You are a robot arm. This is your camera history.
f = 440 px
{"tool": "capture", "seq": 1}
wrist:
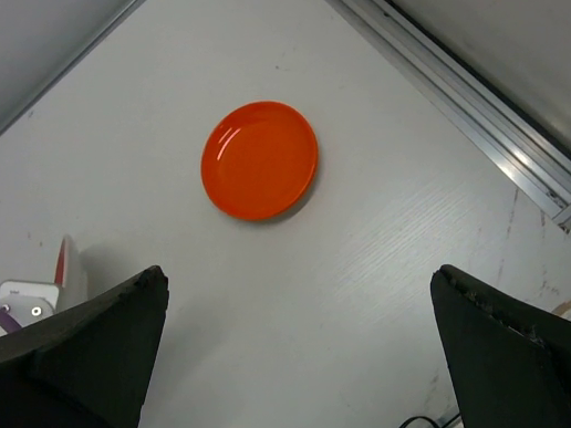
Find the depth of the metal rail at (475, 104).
roughly 49.1 cm
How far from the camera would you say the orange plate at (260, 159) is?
roughly 54.0 cm
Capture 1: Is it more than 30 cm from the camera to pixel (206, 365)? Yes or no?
yes
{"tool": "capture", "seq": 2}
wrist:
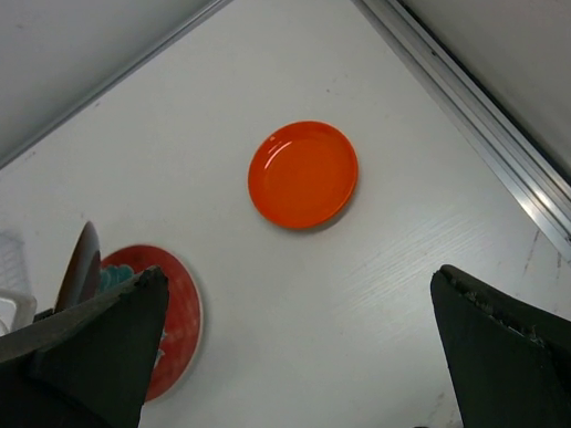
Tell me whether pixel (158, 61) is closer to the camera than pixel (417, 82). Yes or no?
no
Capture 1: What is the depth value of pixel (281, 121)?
roughly 53.7 cm
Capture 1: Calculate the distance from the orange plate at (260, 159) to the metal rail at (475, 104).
roughly 26.2 cm
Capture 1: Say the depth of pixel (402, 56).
roughly 52.8 cm
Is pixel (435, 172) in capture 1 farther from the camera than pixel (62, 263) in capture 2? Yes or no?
no
